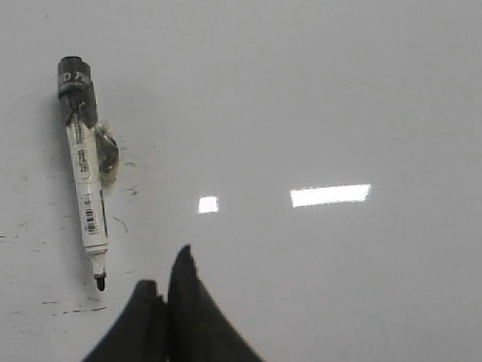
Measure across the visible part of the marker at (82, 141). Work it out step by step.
Real span: about 13.6 cm
Endpoints: (70, 56), (104, 284)
Span in the image = sqrt((104 - 70)^2 + (284 - 56)^2) = 231 px
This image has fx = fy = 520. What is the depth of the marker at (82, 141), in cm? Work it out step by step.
Depth = focal length * real span / span in the image = 520 * 13.6 / 231 = 30.6 cm
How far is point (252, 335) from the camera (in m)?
0.320
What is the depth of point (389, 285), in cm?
32.2
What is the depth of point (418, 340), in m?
0.319
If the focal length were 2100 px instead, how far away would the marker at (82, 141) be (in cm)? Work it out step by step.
Depth = focal length * real span / span in the image = 2100 * 13.6 / 231 = 123.6 cm
